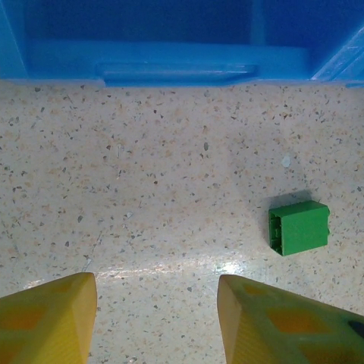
The green brick at (299, 227): still ahead of the fingertips after they advance 5 centimeters in the direction they face?
[1] No
[2] Yes
[2]
Does the green brick at (299, 227) appear on the left or right relative to the tool tip?
[1] left
[2] right
[2]
